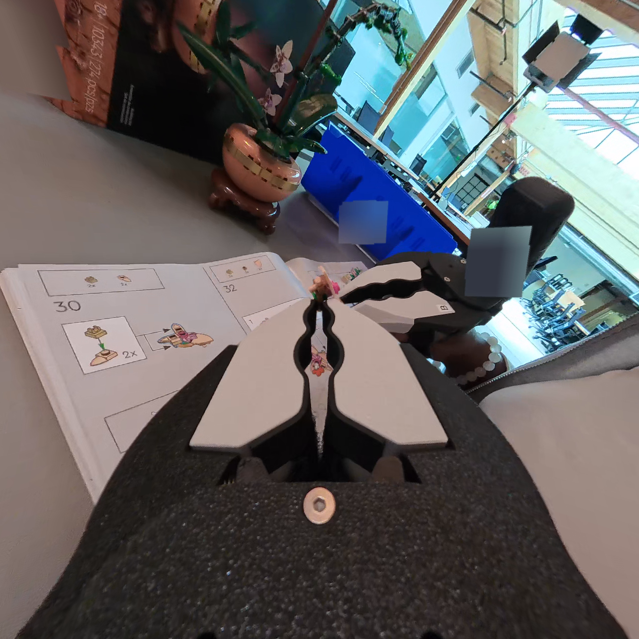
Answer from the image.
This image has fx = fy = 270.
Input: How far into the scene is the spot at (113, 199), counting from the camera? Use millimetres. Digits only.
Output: 199
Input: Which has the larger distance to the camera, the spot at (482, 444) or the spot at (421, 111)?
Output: spot at (421, 111)
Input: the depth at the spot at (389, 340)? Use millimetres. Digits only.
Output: 97
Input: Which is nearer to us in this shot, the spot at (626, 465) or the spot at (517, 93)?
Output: spot at (626, 465)
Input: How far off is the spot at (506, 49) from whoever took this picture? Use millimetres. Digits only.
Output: 4332
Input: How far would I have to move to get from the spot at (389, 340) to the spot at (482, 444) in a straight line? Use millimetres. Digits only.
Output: 42
